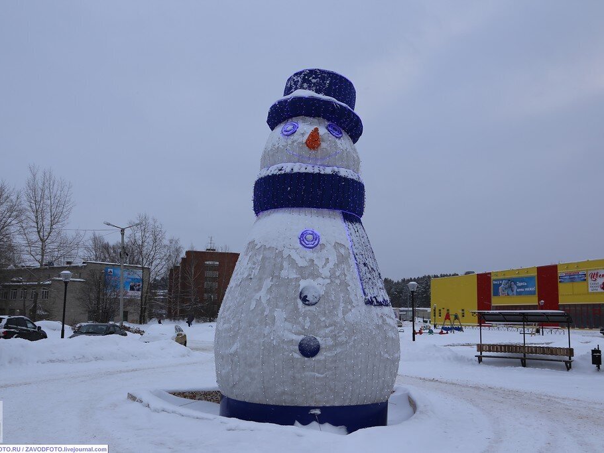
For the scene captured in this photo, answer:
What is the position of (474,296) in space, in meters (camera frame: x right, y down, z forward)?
(21.46, 8.73, 59.15)

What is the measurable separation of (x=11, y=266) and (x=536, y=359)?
131 feet

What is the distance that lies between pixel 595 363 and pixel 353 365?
13.9 meters

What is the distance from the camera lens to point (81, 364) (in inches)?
656

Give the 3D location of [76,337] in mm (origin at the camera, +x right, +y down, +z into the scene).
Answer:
(-8735, 4313, 18757)

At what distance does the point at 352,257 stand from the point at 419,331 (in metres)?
33.2

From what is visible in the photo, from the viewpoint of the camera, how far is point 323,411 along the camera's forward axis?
6.58 m

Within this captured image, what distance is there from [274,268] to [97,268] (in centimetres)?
4190

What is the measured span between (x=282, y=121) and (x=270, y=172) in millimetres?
1106

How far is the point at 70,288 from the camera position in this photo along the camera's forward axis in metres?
43.9

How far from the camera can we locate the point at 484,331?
43403 mm

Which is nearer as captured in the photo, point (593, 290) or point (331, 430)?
point (331, 430)

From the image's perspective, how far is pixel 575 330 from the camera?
42977 mm

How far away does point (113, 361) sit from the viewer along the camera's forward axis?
57.9 ft

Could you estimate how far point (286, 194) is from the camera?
7593 mm

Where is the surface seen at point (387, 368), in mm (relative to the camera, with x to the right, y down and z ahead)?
(1255, 2079, 6999)

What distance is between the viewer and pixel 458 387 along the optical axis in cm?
1244

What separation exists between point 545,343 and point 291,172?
24.6m

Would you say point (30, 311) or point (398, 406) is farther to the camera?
point (30, 311)

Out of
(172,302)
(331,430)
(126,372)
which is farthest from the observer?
(172,302)

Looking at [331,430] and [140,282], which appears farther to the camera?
[140,282]

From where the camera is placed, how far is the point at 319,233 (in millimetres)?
7304

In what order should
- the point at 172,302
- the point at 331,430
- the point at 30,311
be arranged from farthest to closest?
the point at 172,302 → the point at 30,311 → the point at 331,430
